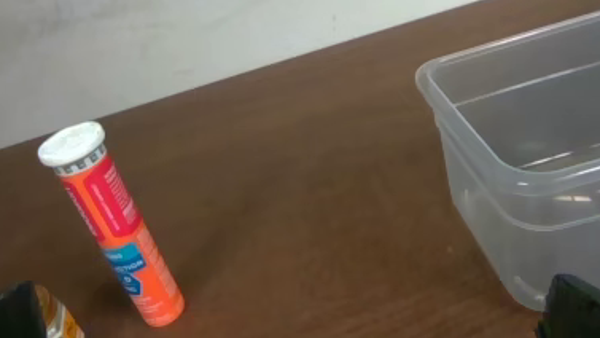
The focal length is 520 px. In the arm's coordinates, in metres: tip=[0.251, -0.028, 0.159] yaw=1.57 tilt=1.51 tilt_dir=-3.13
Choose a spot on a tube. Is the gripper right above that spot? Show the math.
Tube: at (113, 225)
Going straight down, the gripper lands: below the picture
Gap right in the picture ≈ -0.122 m
Gap up in the picture ≈ 0.148 m
Picture right, in the arm's axes = (cos(yaw), sin(yaw)) = (cos(1.57), sin(1.57)) = (0.001, 1.000)
Picture up, in the arm's axes = (-sin(yaw), cos(yaw)) = (-1.000, 0.001)
Move = gap right * picture right + gap up * picture up = -0.122 * (0.001, 1.000) + 0.148 * (-1.000, 0.001) = (-0.148, -0.122) m
Target = tip + move = (0.251, -0.028) + (-0.148, -0.122) = (0.103, -0.150) m
Length of the move = sqrt((-0.148)^2 + (-0.122)^2) = 0.192 m
Lined up (within 0.02 m)? 0.192 >= 0.02, so no
